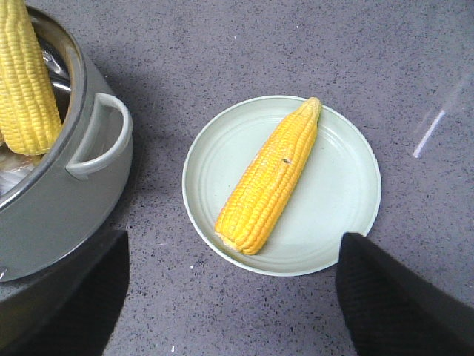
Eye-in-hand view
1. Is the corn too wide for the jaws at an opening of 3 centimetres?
Yes.
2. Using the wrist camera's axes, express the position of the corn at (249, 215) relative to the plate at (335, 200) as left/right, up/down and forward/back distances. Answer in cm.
8.7 to the left, 0.9 down and 4.3 back
